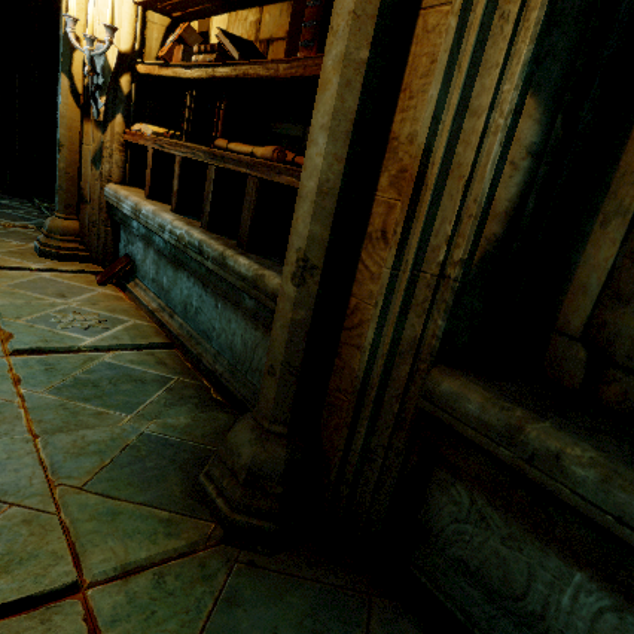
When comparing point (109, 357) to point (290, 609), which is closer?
point (290, 609)

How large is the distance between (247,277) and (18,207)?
5949 millimetres

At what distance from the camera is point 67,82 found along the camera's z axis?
4.48m

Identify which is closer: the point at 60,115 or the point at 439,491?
the point at 439,491

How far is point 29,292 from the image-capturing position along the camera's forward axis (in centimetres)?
389

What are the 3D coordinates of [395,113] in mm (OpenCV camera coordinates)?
(257, -650, 1580)

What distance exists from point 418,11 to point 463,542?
1.78 metres

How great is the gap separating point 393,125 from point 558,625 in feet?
5.49

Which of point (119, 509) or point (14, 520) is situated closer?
point (14, 520)

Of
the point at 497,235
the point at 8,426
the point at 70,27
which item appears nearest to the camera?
the point at 497,235

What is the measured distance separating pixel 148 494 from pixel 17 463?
1.75 ft

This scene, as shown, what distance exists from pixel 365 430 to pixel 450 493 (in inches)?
15.9

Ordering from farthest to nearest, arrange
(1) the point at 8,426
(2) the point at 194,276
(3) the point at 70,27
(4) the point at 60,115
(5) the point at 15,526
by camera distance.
(4) the point at 60,115 → (3) the point at 70,27 → (2) the point at 194,276 → (1) the point at 8,426 → (5) the point at 15,526

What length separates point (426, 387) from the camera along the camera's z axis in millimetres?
1626

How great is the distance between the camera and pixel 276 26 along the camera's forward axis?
3.37 meters

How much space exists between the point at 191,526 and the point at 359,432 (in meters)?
0.74

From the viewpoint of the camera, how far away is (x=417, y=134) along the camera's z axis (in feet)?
4.92

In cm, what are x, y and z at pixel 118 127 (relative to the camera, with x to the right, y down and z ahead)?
(-179, -170, 455)

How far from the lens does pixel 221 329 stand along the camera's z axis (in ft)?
10.4

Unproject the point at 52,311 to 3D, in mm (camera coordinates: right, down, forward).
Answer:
(-1877, -22, 3497)

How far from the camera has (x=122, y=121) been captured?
4.54 metres

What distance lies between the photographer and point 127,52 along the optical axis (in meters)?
4.39

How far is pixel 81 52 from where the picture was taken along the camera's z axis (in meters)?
4.46
